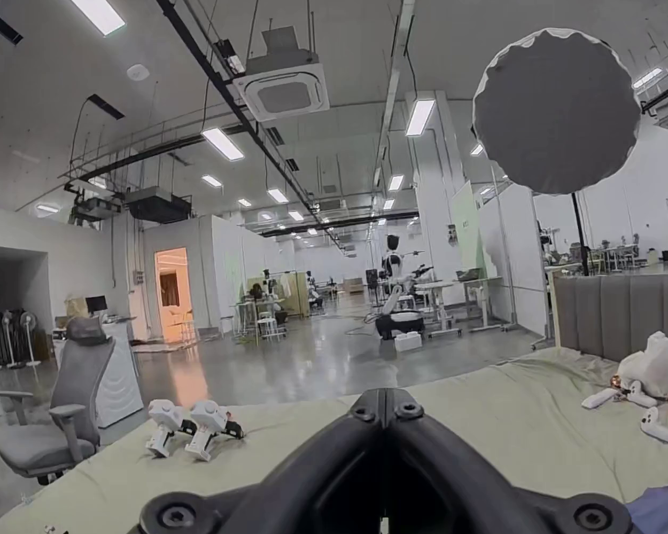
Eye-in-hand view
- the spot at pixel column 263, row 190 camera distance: 8343 mm
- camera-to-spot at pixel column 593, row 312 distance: 908 mm
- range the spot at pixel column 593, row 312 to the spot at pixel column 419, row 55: 5990 mm
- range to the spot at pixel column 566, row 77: 844 mm
